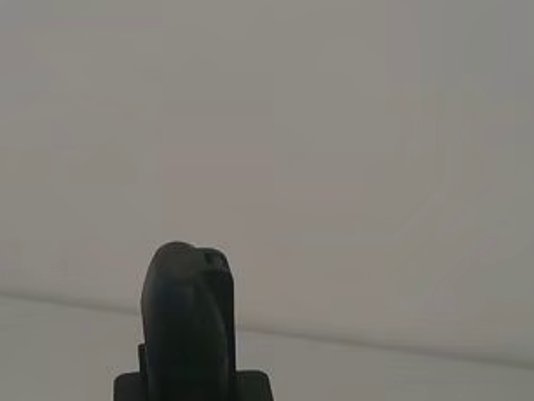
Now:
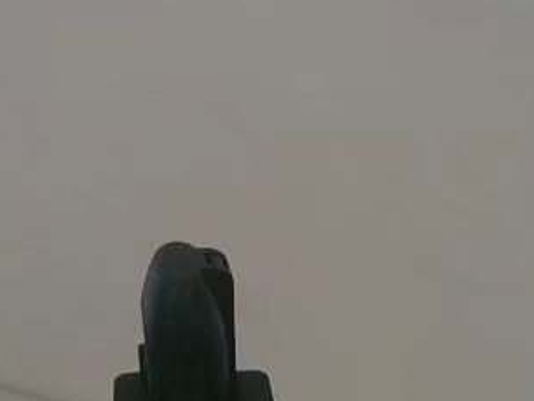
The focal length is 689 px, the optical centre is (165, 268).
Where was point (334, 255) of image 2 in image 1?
[113, 65]
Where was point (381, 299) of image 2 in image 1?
[162, 113]
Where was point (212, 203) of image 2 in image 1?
out of view
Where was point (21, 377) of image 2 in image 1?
out of view
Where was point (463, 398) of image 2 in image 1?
[243, 217]
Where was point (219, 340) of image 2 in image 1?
on the gripper
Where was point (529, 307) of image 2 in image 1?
[306, 115]
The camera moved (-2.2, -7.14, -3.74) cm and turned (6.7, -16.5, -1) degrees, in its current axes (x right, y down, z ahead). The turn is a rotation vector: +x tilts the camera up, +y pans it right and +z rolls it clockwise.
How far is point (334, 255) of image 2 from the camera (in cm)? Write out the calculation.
Match in image 1: (113, 65)
Lens distortion: small
Corrected for the turn = (113, 65) rotated by (-6.7, 16.5, 1) degrees = (316, 148)
Disparity in y = 148 − 255 = -107 px
Pixels from centre = 148 − 268 = -120 px
Depth = (focal length × move down − pixels from centre × move ahead) / disparity = (689 × (-7.14) − (-120) × (-3.74)) / (-107) = (-4919.46 − 448.8) / (-107) = -5368.26 / (-107) = 50.2 cm
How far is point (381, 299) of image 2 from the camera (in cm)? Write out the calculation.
Match in image 1: (162, 113)
Lens distortion: small
Corrected for the turn = (162, 113) rotated by (-6.7, 16.5, 1) degrees = (366, 193)
Disparity in y = 193 − 299 = -106 px
Pixels from centre = 193 − 268 = -75 px
Depth = (focal length × move down − pixels from centre × move ahead) / disparity = (689 × (-7.14) − (-75) × (-3.74)) / (-106) = (-4919.46 − 280.5) / (-106) = -5199.96 / (-106) = 49.1 cm
